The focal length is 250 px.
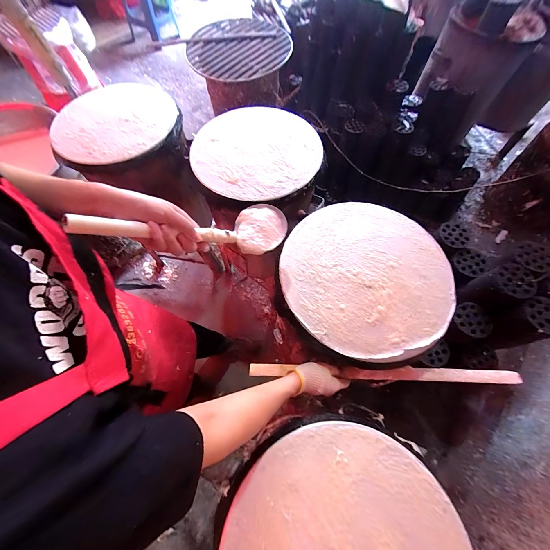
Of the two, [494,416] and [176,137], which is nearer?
[176,137]

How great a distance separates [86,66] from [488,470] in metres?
3.397

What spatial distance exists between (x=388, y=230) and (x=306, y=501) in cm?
55.9

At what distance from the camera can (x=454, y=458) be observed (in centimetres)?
105.5

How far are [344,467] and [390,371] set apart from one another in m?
0.221

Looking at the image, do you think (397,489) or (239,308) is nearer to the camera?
(397,489)

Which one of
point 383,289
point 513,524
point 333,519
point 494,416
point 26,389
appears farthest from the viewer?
point 494,416

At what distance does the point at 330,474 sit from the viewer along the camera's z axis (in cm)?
41.0

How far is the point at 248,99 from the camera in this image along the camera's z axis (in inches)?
36.57

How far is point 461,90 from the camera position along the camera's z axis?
1.256 metres

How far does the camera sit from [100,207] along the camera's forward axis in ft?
1.031

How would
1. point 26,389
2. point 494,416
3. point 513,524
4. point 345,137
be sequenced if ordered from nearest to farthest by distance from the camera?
point 26,389, point 513,524, point 494,416, point 345,137

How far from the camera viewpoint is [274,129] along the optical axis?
773 mm

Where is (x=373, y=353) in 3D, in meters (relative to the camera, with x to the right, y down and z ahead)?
(0.190, 0.152, 0.485)

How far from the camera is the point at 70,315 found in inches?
10.05

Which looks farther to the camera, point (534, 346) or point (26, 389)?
point (534, 346)

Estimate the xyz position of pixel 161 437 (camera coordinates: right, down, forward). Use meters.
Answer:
(-0.114, 0.164, 0.253)

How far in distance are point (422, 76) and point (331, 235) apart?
1.497 m

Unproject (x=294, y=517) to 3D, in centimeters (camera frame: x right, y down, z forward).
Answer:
(3.0, 37.2, 38.5)

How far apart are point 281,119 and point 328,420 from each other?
2.749ft

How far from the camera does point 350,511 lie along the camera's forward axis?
387 mm

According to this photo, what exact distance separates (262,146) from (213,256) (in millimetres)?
700

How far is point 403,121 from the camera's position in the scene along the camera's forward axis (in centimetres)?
124.9
